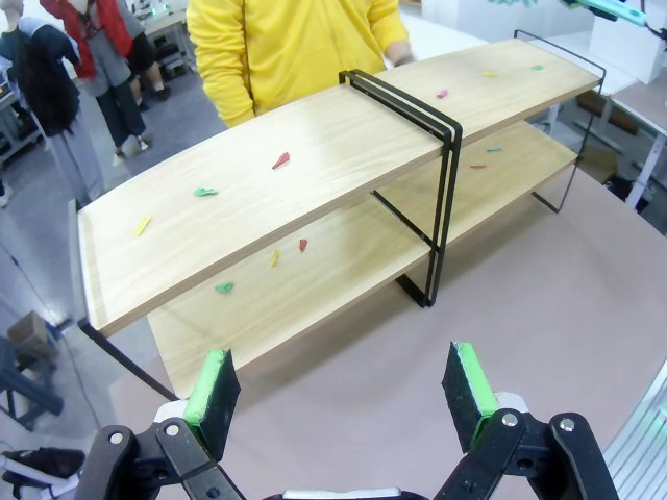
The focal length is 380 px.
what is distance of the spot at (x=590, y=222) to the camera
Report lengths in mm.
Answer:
It's roughly 722 millimetres from the lens.
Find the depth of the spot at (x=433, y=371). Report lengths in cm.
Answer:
57.6 centimetres or so.
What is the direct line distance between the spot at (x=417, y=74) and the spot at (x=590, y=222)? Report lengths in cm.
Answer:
Around 54.6 centimetres.
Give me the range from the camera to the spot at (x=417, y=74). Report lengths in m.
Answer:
Maybe 0.504 metres.
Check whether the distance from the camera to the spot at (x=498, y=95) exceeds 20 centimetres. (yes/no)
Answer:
Yes.
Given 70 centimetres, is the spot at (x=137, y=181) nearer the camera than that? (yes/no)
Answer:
Yes.
